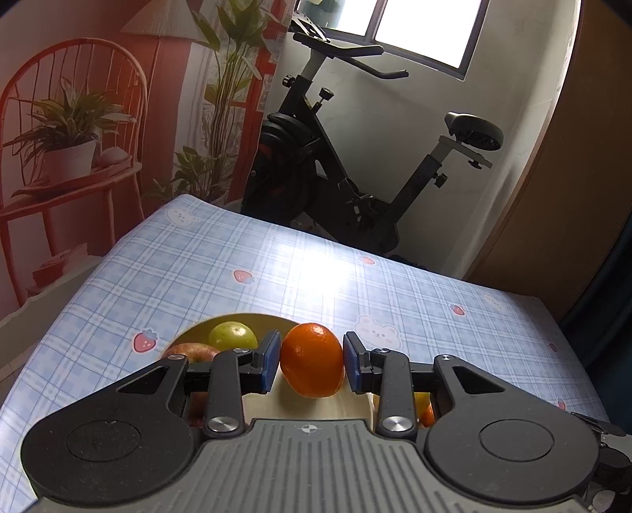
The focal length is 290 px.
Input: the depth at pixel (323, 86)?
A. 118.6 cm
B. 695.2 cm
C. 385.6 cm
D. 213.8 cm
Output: A.
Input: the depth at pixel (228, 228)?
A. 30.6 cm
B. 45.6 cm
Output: B.
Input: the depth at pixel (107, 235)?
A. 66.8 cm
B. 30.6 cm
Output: A.
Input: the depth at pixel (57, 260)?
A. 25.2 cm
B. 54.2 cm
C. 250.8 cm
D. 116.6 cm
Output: B.
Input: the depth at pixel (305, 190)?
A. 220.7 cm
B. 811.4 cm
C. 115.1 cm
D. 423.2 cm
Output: C.
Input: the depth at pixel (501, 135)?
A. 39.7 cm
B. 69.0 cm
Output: B.
